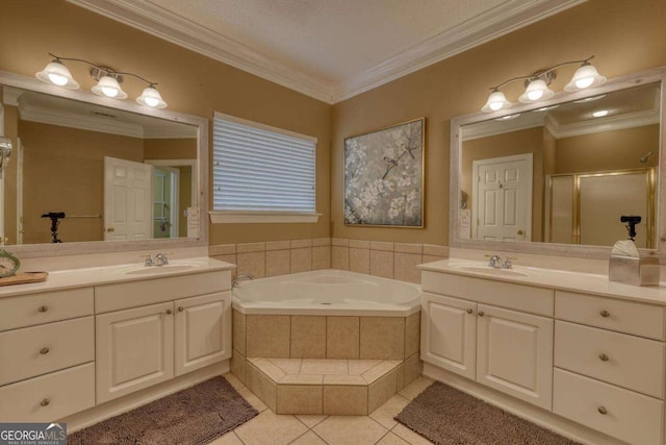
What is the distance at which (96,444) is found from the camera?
145 cm

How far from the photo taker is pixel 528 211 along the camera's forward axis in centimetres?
202

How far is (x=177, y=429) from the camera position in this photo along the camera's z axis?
156 cm

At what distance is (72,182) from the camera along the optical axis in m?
1.87

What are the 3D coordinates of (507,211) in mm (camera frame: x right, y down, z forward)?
(1262, -83, 2113)

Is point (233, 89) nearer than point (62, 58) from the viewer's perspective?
No

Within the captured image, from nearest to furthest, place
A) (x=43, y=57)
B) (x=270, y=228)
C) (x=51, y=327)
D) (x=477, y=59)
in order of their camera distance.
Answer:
(x=51, y=327) → (x=43, y=57) → (x=477, y=59) → (x=270, y=228)

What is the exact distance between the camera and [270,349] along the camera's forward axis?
77.4 inches

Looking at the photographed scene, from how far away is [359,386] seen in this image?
5.53ft

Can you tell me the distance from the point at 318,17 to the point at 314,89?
3.19 ft

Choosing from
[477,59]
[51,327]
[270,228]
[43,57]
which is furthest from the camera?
[270,228]

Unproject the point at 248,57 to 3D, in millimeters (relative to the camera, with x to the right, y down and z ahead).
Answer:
(-738, -1430, 2539)

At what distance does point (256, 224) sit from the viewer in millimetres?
2721

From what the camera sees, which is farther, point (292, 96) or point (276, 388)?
point (292, 96)

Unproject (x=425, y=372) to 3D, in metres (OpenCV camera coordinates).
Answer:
(0.66, 1.08, 2.10)

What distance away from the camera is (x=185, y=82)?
230 centimetres

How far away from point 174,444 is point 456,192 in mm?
2418

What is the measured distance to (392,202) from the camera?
278 cm

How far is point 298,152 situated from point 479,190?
1.75 meters

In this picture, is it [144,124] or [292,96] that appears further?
[292,96]

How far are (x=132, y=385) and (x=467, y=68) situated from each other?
10.3 feet

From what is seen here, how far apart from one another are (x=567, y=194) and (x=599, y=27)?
3.27 feet

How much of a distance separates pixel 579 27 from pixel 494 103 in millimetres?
585
